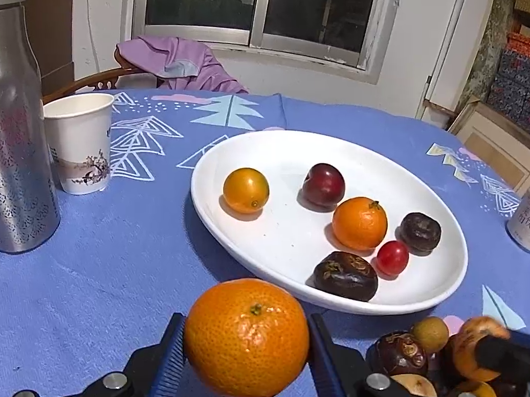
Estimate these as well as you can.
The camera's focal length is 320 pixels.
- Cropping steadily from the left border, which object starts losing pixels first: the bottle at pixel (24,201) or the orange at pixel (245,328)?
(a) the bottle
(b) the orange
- a
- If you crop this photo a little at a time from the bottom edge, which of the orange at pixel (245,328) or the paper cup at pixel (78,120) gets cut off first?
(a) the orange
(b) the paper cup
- a
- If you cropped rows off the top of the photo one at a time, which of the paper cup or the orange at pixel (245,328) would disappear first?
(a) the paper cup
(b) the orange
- a
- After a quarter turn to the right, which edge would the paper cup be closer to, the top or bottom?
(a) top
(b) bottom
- a
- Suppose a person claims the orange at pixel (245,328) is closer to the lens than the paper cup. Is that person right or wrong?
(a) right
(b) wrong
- a
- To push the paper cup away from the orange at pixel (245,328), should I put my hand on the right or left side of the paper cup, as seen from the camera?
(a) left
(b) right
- b
